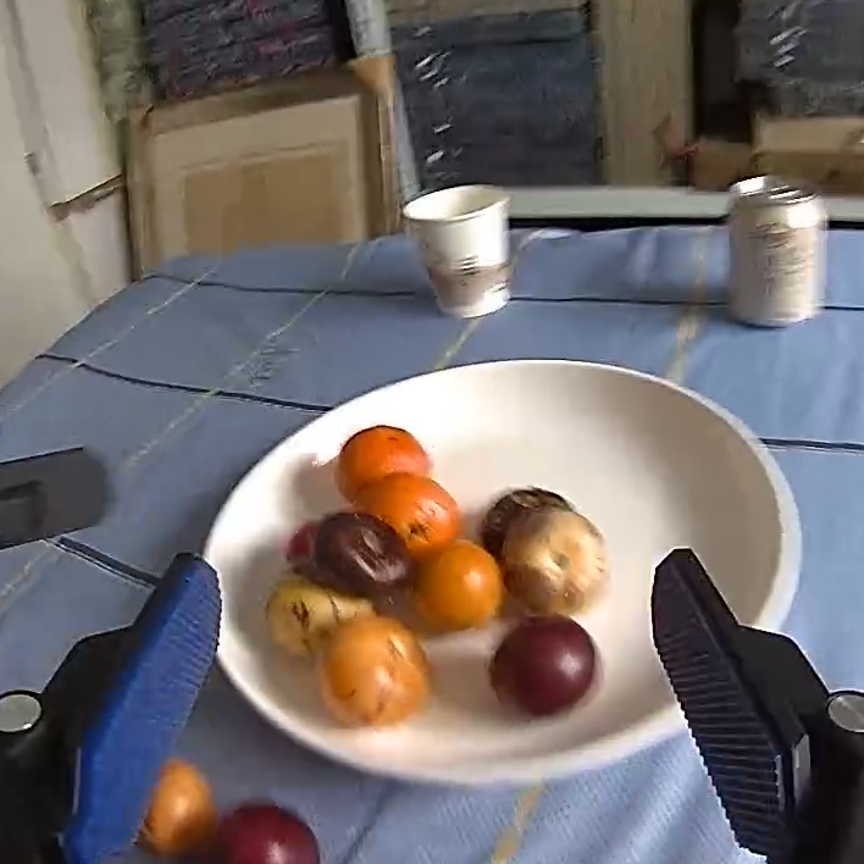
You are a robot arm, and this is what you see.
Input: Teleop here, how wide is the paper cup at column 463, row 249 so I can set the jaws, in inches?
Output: Roughly 2.6 inches
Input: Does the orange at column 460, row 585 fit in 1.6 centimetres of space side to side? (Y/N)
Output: N
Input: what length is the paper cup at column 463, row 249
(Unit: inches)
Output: Roughly 4.0 inches
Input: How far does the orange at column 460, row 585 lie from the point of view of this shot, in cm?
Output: Roughly 28.0 centimetres
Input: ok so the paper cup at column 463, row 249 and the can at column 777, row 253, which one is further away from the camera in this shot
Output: The paper cup
